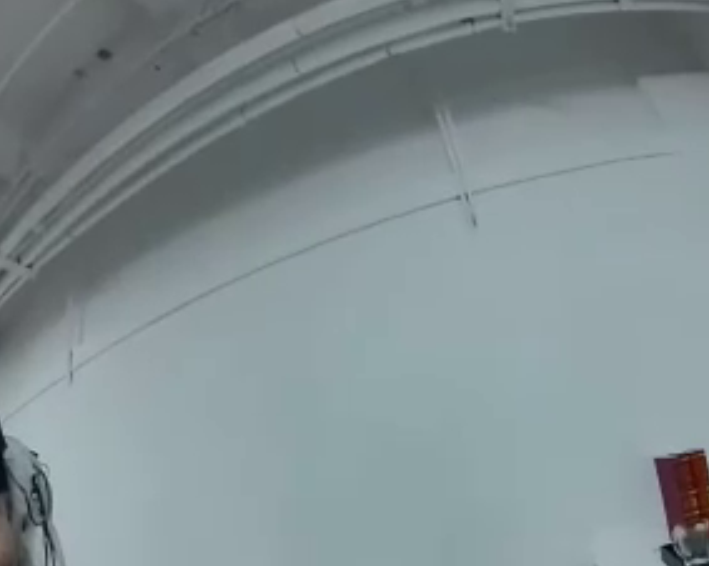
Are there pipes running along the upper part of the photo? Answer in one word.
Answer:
Yes
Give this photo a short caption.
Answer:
Tilted view of a pale wall and ceiling pipes
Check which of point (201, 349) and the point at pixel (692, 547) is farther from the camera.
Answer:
Point (201, 349)
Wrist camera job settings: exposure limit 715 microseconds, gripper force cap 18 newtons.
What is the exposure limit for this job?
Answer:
715 microseconds
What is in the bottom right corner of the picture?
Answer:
It is a reddish-orange, box-like object with something pale and dark just below it, partly cut off by the edge.
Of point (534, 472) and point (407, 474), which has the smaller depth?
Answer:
Point (534, 472)
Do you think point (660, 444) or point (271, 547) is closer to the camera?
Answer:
Point (660, 444)
